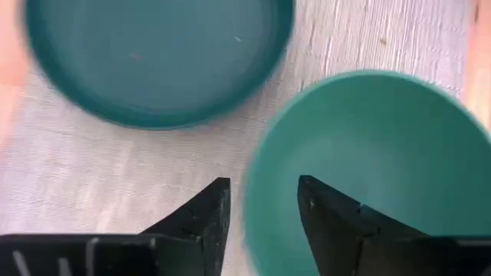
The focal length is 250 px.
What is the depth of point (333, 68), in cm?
22.7
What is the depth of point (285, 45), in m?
0.21
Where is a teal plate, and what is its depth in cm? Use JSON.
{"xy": [157, 62], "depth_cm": 21.4}
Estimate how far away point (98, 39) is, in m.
0.22
